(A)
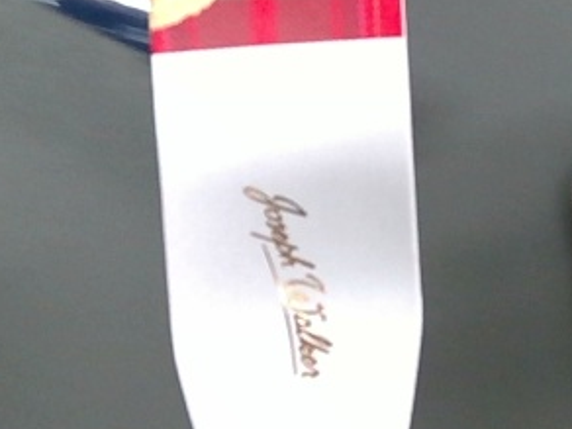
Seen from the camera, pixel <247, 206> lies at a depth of 4.4 inches.
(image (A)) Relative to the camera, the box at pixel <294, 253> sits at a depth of 4.4 inches.
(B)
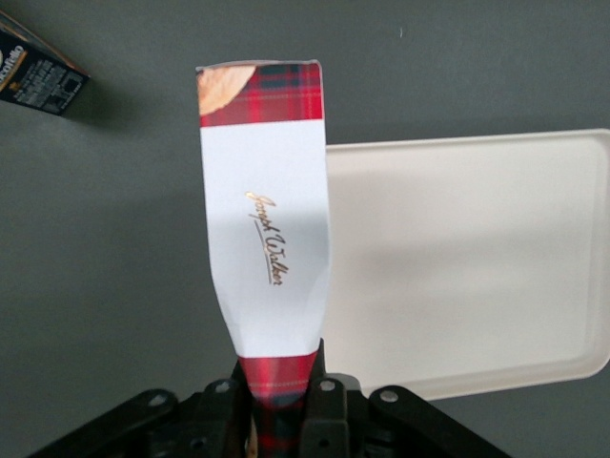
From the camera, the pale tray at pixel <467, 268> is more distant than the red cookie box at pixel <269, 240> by 10.3 inches.
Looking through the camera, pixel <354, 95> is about 13.1 inches away.
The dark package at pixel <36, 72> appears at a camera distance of 9.6 inches.
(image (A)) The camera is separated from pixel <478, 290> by 18.8 inches.
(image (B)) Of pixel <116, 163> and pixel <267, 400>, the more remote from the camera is pixel <116, 163>.
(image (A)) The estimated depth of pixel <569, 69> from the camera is 18.3 inches.
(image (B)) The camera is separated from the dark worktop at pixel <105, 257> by 12.8 inches.
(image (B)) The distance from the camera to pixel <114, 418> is 4.0 inches.
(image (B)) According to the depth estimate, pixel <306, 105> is 4.2 inches from the camera.
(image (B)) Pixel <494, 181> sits 14.2 inches from the camera.
